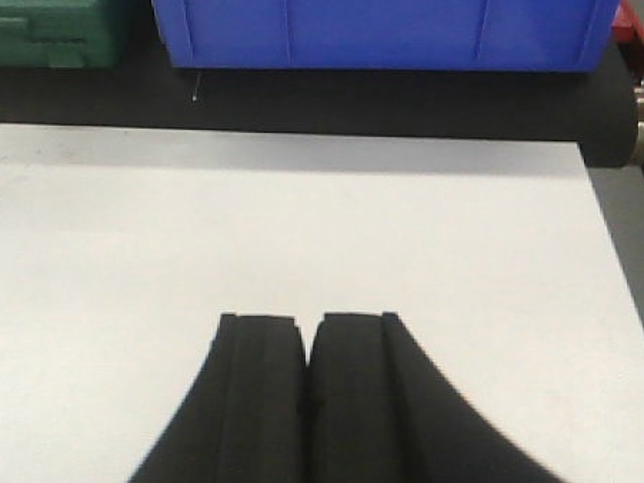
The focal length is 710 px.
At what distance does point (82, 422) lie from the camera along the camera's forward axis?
1.624ft

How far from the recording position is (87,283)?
1.906ft

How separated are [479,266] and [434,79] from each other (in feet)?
0.756

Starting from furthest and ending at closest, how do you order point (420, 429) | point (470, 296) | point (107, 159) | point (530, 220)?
point (107, 159)
point (530, 220)
point (470, 296)
point (420, 429)

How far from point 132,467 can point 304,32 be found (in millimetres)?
431

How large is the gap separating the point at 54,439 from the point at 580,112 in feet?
1.798

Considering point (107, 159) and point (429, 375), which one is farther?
point (107, 159)

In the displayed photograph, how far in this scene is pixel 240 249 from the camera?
60.6cm

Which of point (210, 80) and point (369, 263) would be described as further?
point (210, 80)

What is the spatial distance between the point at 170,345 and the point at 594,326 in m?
0.318

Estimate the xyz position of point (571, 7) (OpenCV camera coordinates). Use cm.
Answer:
(23.5, -22.0, 65.7)

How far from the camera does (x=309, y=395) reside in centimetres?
9.8

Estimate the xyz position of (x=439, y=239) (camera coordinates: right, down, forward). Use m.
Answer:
(0.100, -0.002, 0.611)

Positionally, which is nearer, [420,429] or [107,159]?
[420,429]

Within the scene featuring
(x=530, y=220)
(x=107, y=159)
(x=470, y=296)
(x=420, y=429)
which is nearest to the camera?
(x=420, y=429)

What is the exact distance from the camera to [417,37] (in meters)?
0.689

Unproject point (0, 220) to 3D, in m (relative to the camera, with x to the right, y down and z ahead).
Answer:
(-0.288, -0.019, 0.632)

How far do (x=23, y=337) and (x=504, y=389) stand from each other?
0.357 metres

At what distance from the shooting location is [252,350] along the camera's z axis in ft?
0.346

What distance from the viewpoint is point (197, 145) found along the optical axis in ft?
2.314

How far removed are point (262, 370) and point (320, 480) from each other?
2.0 cm

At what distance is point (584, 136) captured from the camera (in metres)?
0.698

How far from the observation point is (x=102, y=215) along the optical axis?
63.5cm
